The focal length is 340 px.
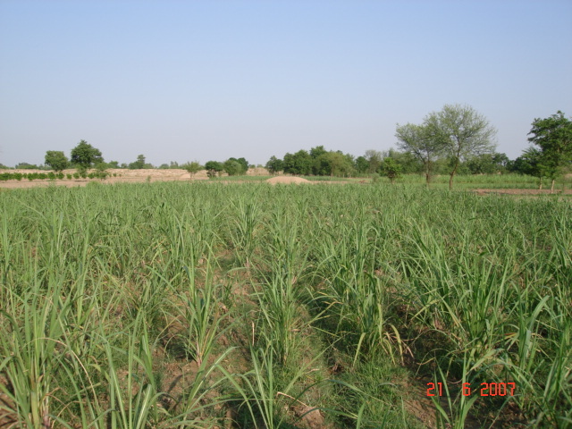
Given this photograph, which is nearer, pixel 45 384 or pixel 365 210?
pixel 45 384

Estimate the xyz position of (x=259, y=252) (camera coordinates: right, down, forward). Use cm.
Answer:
(-33, 48, 432)

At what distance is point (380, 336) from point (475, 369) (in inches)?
21.6

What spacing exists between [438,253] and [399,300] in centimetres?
58

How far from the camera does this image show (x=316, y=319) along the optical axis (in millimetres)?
2592

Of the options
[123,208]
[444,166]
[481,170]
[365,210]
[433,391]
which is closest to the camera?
[433,391]

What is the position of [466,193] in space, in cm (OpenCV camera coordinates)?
(446, -52, 846)

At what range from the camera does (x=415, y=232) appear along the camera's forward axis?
292cm

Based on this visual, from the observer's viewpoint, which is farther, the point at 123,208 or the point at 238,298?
the point at 123,208

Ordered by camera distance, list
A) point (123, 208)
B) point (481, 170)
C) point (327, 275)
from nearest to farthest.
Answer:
point (327, 275) < point (123, 208) < point (481, 170)

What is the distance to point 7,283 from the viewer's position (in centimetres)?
247

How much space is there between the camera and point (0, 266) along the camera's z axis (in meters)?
2.65

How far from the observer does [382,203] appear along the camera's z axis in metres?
6.80

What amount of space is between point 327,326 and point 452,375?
95 cm

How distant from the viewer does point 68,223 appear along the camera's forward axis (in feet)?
11.5

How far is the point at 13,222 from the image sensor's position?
4.16 metres

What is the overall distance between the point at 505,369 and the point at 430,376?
1.78 feet

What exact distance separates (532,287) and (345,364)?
1549 millimetres

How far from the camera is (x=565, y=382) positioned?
1.53 meters

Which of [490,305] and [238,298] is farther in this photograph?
[238,298]

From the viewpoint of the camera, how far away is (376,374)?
2.06 metres

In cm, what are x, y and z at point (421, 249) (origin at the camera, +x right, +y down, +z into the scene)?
(100, 26, 253)

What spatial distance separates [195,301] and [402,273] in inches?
77.1
